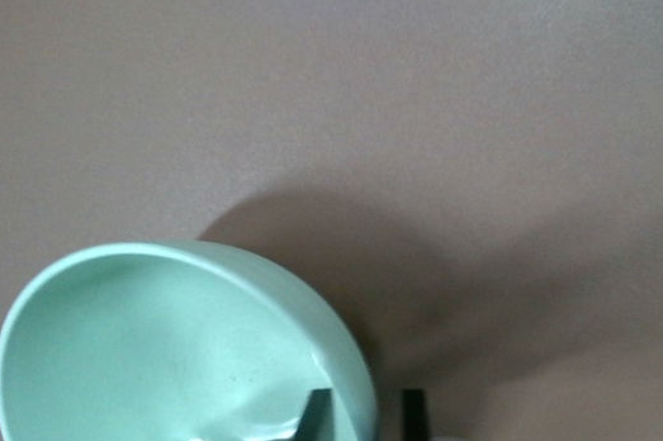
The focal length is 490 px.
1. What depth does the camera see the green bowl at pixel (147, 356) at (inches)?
about 7.5 inches
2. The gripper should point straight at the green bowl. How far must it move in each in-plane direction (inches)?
3.5 inches to the left, 0.3 inches up
